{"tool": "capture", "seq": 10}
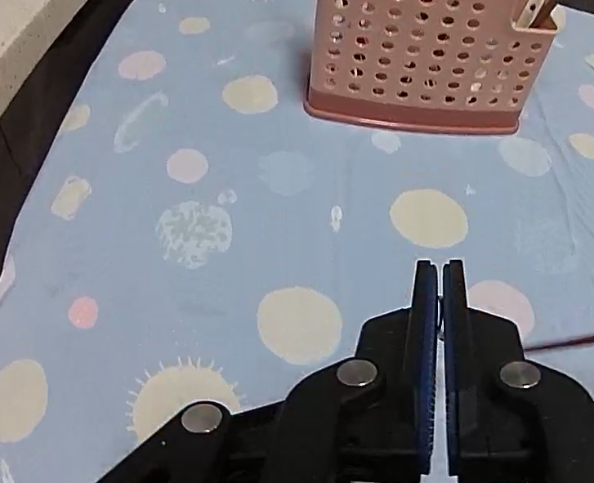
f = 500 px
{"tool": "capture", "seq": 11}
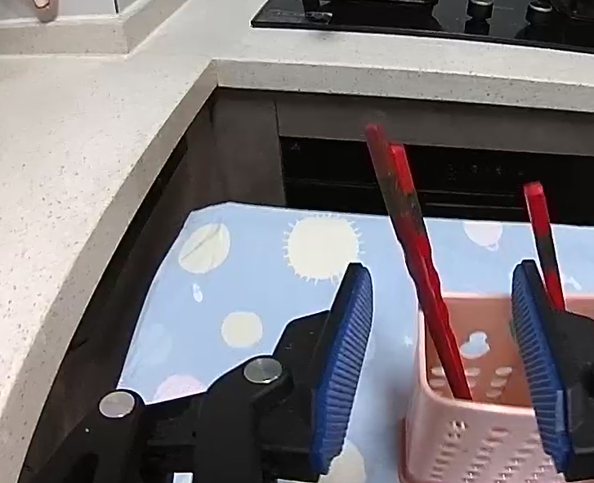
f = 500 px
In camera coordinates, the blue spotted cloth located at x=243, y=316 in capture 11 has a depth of 40.5 cm.
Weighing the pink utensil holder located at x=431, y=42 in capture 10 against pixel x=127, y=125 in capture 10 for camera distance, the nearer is the pink utensil holder located at x=431, y=42 in capture 10.
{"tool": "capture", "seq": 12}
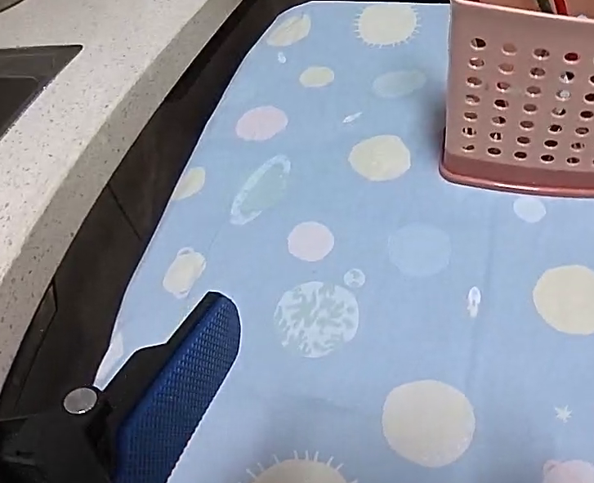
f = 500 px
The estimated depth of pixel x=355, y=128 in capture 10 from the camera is 38.9 cm.
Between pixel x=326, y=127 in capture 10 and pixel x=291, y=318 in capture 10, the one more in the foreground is pixel x=291, y=318 in capture 10.
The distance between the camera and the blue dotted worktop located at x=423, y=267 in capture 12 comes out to 31.4 cm.
